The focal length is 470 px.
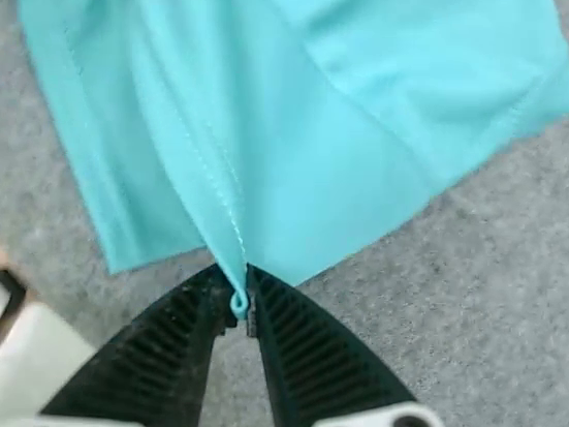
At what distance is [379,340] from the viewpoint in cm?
24.5

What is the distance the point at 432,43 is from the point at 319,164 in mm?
73

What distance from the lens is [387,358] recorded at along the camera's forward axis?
9.79 inches

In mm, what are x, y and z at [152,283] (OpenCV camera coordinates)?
(-56, 30, 199)

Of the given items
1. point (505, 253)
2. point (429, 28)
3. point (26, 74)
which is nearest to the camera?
point (26, 74)

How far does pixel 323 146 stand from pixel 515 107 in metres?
0.096

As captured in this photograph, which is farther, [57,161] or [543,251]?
[543,251]

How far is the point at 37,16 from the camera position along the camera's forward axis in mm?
168

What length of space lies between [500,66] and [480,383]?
0.172 metres

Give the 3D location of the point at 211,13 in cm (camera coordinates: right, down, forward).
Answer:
(-2.7, -7.3, 17.2)

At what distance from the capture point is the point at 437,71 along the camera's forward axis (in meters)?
0.209

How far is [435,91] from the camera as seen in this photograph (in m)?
0.209

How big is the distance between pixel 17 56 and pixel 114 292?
0.097 m

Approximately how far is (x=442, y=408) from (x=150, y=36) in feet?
0.793

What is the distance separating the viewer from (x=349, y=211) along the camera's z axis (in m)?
0.209

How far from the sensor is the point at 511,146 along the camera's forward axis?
23.9 cm

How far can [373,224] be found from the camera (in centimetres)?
21.4

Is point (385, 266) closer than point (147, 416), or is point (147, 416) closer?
point (147, 416)

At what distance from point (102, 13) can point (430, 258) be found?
0.607 ft

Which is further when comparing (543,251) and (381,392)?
(543,251)

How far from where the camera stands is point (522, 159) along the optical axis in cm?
24.2

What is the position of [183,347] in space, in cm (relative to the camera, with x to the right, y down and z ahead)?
(-2.1, 2.8, 9.8)

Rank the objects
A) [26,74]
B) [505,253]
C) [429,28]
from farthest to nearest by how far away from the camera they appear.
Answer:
1. [505,253]
2. [429,28]
3. [26,74]
